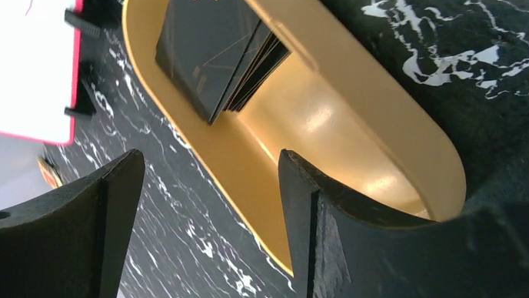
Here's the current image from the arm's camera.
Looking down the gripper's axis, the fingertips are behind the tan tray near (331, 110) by 0.026 m.
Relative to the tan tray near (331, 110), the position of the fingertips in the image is lower.
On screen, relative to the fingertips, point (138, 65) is higher.
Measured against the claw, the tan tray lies right.
